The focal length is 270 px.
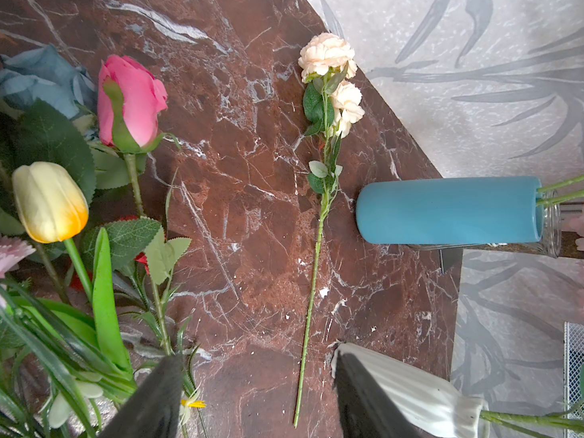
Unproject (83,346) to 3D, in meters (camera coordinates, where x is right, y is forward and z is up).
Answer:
(-0.121, 0.142, -0.069)

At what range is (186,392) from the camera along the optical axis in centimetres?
23.4

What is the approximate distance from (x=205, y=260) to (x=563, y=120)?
0.68 m

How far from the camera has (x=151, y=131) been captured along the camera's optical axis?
0.18 metres

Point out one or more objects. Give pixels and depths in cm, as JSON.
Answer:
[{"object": "pale peach spray", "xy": [328, 61], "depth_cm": 34.9}, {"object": "white ribbed vase", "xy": [425, 398], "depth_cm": 33.3}]

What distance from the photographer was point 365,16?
0.44 meters

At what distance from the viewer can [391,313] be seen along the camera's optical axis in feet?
1.84

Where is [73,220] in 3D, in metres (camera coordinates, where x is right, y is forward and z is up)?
(-0.130, 0.144, -0.001)

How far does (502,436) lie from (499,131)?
0.67m

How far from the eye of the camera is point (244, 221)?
322 millimetres

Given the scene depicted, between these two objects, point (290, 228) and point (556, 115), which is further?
point (556, 115)

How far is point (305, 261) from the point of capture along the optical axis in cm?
39.4

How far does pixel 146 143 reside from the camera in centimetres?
18.2

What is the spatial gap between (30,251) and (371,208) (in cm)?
41.8

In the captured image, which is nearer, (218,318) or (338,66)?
(218,318)

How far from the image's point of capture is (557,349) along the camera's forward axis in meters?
0.73

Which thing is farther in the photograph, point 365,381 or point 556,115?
point 556,115

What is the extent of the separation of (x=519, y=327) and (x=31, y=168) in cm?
101.4
